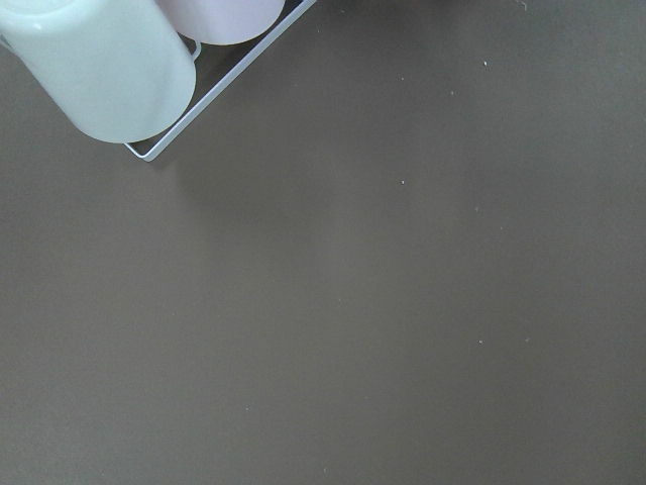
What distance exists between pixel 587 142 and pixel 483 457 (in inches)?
9.98

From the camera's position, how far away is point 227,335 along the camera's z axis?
1.135 feet

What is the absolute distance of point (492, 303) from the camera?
0.357m

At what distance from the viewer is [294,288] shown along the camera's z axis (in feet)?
1.145

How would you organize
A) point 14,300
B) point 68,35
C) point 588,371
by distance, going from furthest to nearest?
point 588,371, point 14,300, point 68,35

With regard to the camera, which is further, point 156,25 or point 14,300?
point 14,300

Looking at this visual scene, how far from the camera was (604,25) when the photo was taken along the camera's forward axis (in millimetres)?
362

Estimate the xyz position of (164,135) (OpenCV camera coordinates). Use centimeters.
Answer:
(-11.6, -7.9, 34.0)

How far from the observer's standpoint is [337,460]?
35.0 centimetres

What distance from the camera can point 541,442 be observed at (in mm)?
358

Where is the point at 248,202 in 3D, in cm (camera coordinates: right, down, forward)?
(-5.5, -3.2, 34.7)

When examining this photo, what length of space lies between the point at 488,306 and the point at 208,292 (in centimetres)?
21.0

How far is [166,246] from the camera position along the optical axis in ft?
1.128

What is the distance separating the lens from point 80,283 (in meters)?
0.340

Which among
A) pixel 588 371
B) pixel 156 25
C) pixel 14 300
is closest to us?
pixel 156 25

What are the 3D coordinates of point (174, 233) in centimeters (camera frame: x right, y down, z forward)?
(-10.9, -0.8, 34.4)

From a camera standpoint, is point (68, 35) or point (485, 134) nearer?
point (68, 35)

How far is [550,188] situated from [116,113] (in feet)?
1.001

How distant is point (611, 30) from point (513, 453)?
1.098ft

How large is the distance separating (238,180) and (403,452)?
23.7 cm

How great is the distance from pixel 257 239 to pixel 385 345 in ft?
0.404

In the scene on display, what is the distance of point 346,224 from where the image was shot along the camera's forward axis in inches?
13.83
